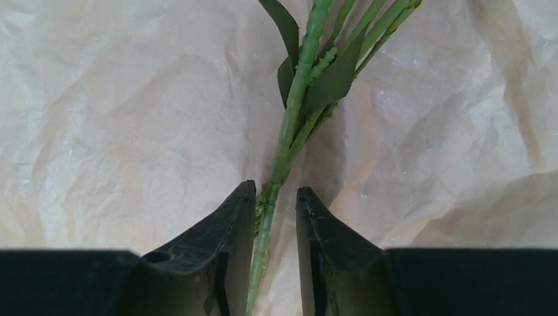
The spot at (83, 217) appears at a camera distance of 7.4 in.
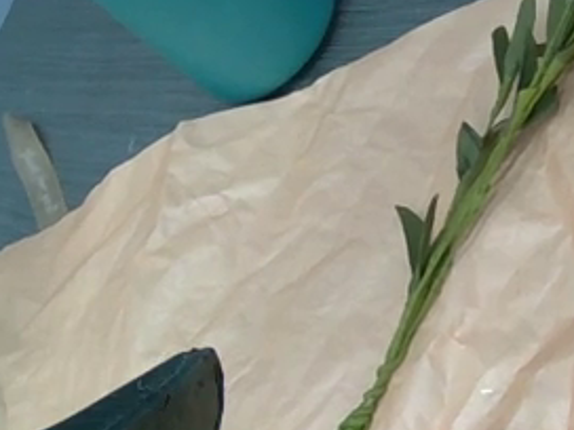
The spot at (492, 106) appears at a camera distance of 16.3 in.
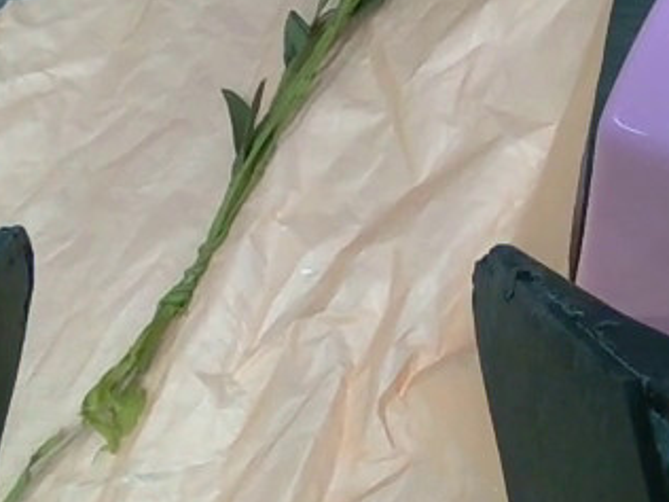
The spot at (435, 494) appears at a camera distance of 12.8 in.
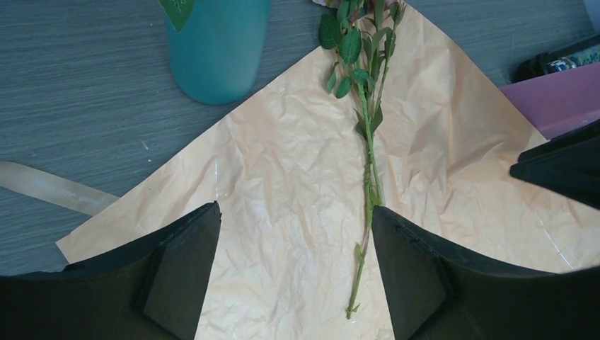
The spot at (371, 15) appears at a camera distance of 17.0 in.
